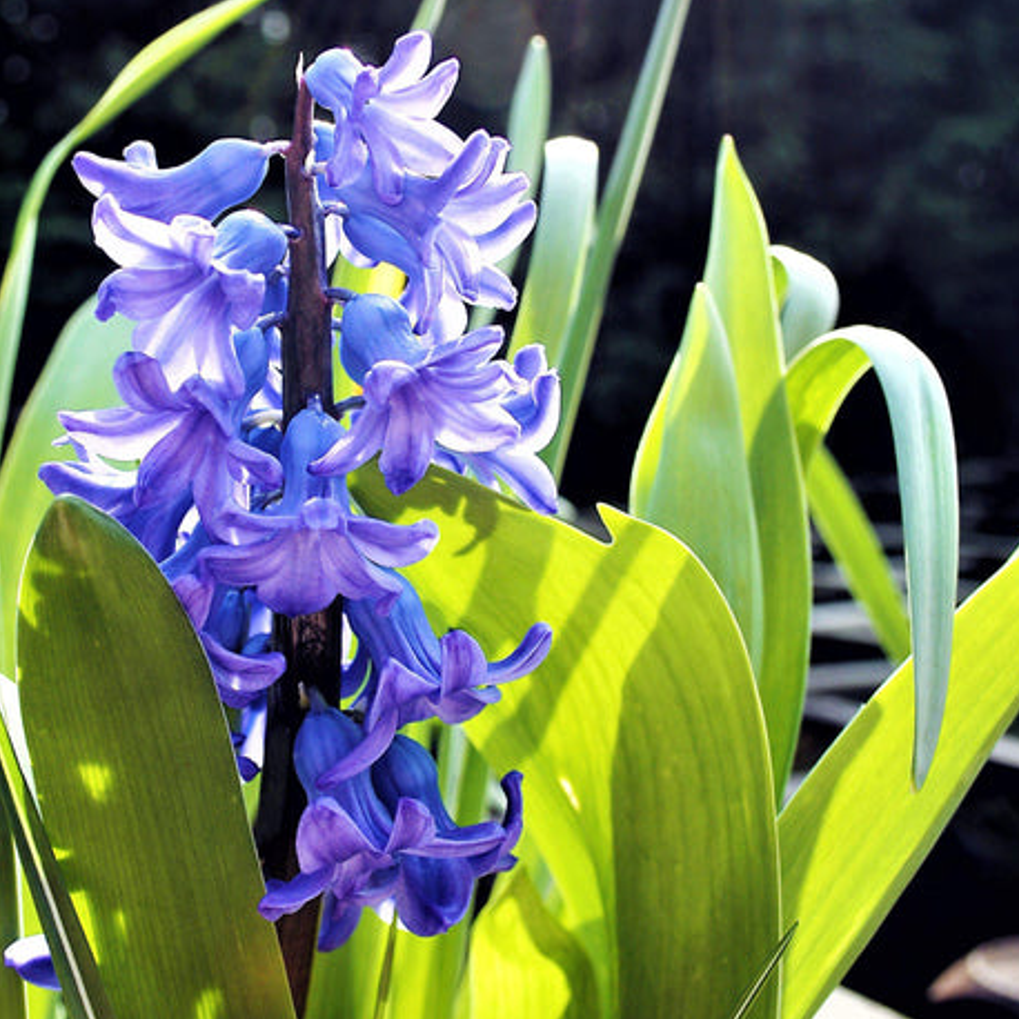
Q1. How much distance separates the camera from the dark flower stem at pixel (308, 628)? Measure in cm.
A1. The camera is 28.0 cm from the dark flower stem at pixel (308, 628).

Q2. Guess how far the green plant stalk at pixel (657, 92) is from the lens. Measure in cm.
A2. About 39.7 cm from the camera.

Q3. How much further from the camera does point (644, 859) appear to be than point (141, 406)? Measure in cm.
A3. By about 4.7 cm.

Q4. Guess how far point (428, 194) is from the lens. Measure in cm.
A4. It's about 27.7 cm away.

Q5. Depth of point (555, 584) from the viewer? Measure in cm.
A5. It's roughly 29.2 cm from the lens.

